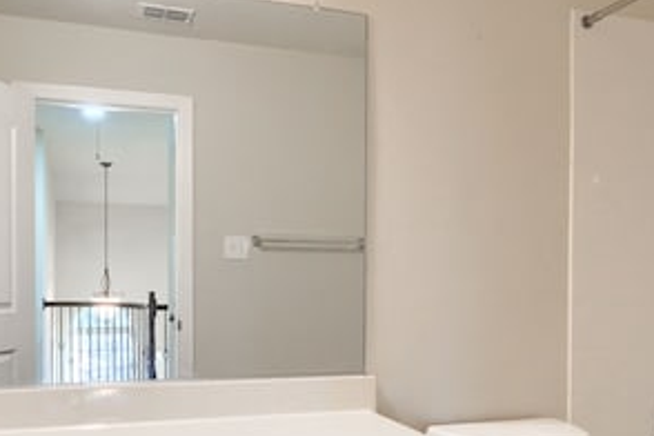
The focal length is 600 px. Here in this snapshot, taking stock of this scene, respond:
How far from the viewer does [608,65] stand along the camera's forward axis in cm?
218

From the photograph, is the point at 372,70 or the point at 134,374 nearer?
the point at 134,374

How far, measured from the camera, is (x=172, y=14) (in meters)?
1.67

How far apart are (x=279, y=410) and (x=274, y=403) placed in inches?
0.9

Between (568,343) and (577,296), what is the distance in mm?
159

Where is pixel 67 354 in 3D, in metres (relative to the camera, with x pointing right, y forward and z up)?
(-0.68, 1.48, -0.36)

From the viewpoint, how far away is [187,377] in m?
1.58

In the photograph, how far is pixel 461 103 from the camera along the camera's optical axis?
1.96m

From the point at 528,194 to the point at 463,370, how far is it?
0.61 metres

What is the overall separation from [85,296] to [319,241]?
68 centimetres

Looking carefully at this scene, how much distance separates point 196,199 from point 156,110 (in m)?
0.26

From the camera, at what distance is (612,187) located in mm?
2152

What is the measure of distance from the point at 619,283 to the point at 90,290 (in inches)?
68.2

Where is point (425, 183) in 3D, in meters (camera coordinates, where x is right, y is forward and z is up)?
(0.29, 1.89, 0.09)

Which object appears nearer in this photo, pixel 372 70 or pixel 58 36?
pixel 58 36

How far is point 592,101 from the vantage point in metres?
2.14

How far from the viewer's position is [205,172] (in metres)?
1.70

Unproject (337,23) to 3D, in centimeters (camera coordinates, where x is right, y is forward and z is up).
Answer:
(2, 183, 56)

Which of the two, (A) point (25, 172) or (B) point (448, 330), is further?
(B) point (448, 330)

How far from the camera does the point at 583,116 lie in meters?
2.13

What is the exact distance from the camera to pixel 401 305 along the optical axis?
71.7 inches
